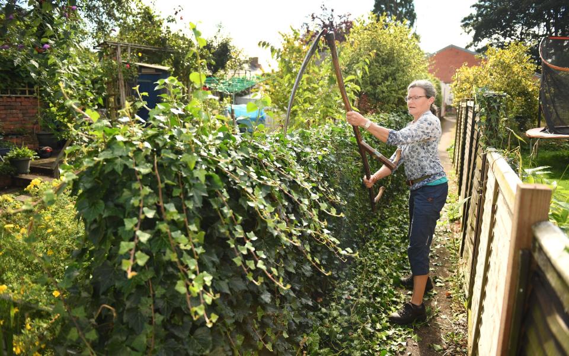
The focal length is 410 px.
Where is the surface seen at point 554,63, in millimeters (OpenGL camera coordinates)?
(5909, 2497, -8945)

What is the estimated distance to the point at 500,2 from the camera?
35469 millimetres

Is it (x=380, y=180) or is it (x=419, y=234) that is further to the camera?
(x=380, y=180)

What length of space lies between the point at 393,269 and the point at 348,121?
198 centimetres

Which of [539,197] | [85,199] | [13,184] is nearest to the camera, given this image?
[539,197]

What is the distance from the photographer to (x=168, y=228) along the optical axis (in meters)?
1.59

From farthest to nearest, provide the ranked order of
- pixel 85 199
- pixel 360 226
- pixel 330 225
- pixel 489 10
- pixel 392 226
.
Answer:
pixel 489 10, pixel 392 226, pixel 360 226, pixel 330 225, pixel 85 199

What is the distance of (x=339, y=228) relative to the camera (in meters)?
3.77

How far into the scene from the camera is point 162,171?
68.8 inches

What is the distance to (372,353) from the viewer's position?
10.2ft

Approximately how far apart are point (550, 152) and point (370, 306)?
1078 centimetres

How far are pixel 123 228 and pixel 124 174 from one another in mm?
234

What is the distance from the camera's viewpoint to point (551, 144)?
41.2 feet

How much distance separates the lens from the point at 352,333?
10.6ft

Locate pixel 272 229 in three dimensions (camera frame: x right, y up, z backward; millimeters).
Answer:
(-62, -262, -2092)

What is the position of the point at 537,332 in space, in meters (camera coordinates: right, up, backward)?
(0.77, -0.47, -1.25)

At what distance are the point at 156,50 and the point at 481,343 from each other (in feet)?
50.7

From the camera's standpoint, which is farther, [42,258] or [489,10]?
[489,10]

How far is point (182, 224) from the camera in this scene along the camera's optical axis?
172 cm

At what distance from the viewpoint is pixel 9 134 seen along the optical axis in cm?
1059

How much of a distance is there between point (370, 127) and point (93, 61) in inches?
186

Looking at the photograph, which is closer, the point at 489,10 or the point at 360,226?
the point at 360,226

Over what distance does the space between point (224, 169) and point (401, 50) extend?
882 centimetres
